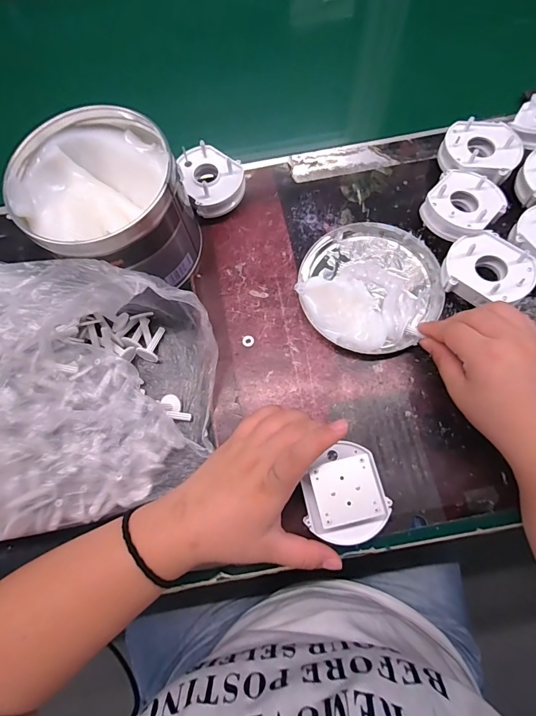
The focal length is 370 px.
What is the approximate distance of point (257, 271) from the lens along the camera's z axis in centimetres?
36.2

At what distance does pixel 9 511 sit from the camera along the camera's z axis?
10.58 inches

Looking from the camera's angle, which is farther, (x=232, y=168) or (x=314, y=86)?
(x=314, y=86)

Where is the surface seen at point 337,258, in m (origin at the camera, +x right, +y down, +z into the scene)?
(0.067, -0.097, 0.361)

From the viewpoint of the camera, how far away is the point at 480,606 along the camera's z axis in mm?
764

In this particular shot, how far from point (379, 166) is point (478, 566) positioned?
82.2 cm

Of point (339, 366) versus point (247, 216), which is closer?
point (339, 366)

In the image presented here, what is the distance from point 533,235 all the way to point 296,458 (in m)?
0.283

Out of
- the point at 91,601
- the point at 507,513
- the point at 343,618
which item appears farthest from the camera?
the point at 343,618

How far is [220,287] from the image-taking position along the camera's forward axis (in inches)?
14.04

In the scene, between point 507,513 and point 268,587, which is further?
point 268,587

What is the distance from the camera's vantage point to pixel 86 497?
0.292m

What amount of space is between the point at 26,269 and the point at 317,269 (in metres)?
0.240

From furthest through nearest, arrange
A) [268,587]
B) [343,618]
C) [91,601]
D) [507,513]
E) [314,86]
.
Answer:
[314,86]
[268,587]
[343,618]
[507,513]
[91,601]

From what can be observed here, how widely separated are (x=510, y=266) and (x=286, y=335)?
200mm

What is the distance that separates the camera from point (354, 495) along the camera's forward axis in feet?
0.847

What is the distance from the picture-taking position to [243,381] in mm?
331

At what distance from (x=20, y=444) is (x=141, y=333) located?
129 millimetres

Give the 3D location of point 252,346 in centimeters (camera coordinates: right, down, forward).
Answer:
(-1.4, -1.0, 33.8)

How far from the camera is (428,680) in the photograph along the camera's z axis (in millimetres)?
245

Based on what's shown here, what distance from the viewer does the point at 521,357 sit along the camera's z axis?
0.247 meters

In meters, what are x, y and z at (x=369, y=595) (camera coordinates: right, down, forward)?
(0.117, 0.273, 0.427)

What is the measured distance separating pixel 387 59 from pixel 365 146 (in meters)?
0.538
